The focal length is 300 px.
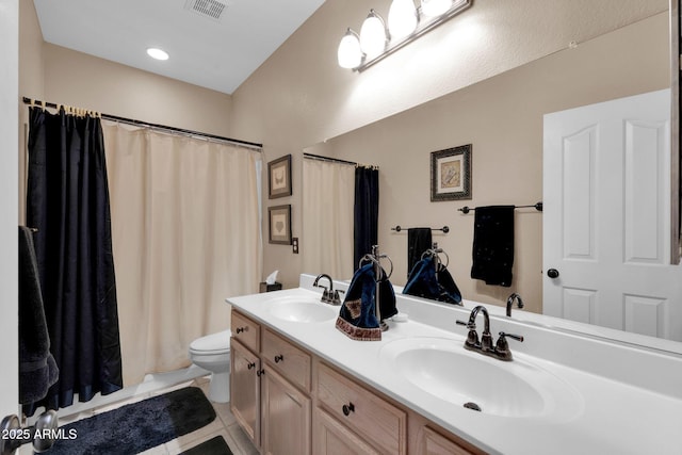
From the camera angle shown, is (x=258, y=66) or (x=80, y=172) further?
(x=258, y=66)

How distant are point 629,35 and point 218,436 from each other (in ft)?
8.08

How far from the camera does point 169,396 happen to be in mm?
2098

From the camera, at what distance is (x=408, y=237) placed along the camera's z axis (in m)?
1.40

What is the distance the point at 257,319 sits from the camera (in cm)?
142

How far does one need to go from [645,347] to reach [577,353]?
0.15 metres

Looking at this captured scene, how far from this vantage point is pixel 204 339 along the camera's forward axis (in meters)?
2.06

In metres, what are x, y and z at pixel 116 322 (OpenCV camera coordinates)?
(-1.48, 0.62, 1.98)

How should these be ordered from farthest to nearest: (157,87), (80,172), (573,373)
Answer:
(157,87)
(80,172)
(573,373)

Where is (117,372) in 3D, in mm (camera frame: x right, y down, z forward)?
(-1476, 958, 1987)

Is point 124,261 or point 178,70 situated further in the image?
point 178,70

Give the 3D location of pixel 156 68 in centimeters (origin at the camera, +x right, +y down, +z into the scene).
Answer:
(-156, -134, 254)

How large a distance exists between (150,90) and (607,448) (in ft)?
11.1

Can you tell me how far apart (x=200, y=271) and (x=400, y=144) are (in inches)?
71.6

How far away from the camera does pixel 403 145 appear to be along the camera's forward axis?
1424 millimetres

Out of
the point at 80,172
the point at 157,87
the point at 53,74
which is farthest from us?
the point at 157,87

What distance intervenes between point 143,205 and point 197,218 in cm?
37

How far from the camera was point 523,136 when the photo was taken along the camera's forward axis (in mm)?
1028

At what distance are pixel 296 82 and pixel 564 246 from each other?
1.87 meters

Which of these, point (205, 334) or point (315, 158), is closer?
point (315, 158)

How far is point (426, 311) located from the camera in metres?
1.27

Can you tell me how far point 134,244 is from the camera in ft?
6.88

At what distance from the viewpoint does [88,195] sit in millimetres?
1912
